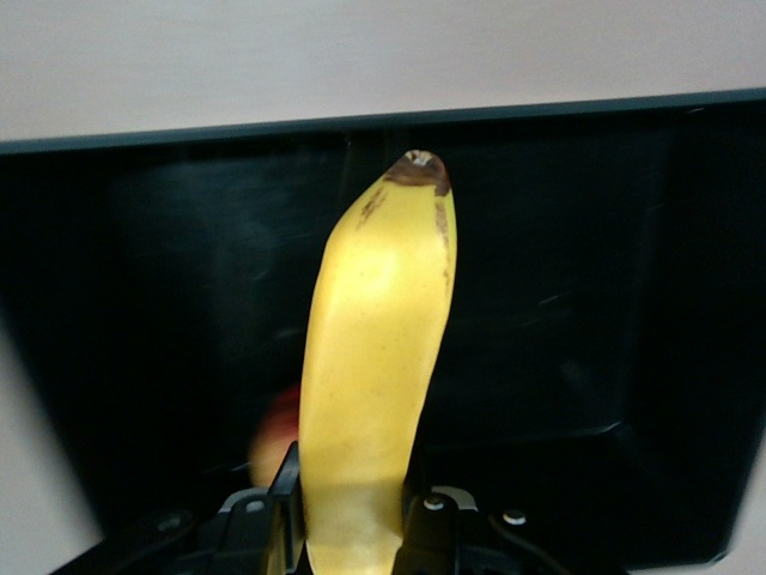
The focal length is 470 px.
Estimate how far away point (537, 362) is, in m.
0.306
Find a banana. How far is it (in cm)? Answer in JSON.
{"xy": [381, 300], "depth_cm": 11.1}
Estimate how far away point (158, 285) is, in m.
0.267
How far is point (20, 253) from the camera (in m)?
0.181
